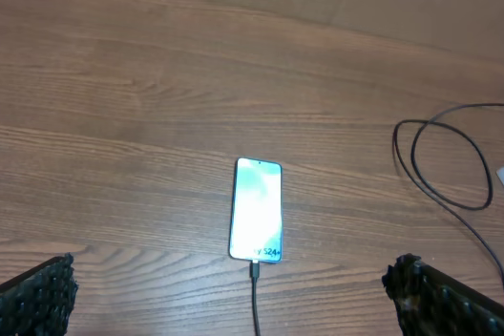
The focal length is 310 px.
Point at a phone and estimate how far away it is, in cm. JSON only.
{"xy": [255, 241], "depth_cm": 44.6}
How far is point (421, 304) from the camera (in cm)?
8.2
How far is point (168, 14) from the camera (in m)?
0.621
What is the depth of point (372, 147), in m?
0.574
